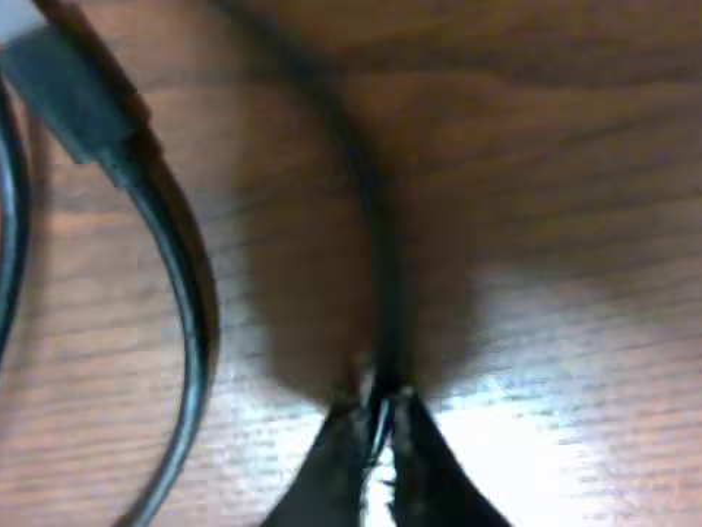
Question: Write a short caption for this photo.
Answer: A dark gripper closes around a cable on a brown wood-grain surface.

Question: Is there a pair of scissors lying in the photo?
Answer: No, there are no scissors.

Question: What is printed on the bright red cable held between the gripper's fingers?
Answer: The cable there is black, not red.

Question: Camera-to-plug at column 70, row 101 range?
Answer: Roughly 79 mm.

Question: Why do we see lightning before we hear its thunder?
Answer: Light travels much faster through air than sound does.

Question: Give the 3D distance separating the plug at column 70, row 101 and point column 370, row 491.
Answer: Roughly 77 mm.

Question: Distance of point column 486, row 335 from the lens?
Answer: Roughly 88 mm.

